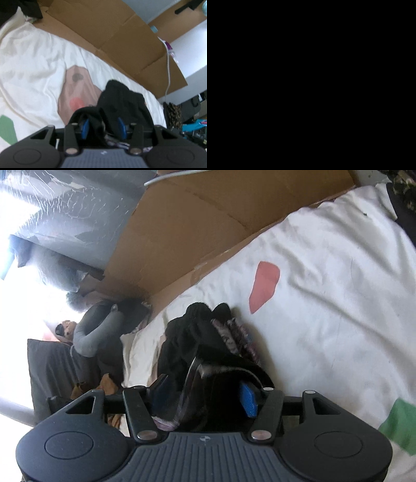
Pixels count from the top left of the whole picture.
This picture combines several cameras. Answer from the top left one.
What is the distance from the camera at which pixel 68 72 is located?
250 mm

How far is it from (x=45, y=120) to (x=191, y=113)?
3.898ft

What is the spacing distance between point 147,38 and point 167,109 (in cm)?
38.6

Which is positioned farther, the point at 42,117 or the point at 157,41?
the point at 157,41

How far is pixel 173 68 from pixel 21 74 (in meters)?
0.558

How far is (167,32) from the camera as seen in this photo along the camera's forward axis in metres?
0.617

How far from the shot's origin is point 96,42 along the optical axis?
17.22 inches

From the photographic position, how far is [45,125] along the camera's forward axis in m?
0.160

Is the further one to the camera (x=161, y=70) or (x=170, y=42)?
(x=170, y=42)

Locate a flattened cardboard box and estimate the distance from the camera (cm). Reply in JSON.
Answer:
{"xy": [104, 26], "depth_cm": 38.7}

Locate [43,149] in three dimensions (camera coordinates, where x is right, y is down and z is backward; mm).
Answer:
(-37, 39, -52)

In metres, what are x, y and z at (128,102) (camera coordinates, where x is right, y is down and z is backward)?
(0.066, 0.050, -0.286)

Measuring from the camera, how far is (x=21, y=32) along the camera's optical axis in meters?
0.194

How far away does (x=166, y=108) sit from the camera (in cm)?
52.4

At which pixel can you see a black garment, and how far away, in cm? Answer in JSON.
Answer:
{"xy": [119, 98], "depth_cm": 27.6}

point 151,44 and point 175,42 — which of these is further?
point 175,42

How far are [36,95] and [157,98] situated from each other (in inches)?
24.09

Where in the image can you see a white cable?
(168, 72)

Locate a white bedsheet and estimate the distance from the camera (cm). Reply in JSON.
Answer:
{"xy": [31, 66], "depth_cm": 19.1}

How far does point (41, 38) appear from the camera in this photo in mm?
242

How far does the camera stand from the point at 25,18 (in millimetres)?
219
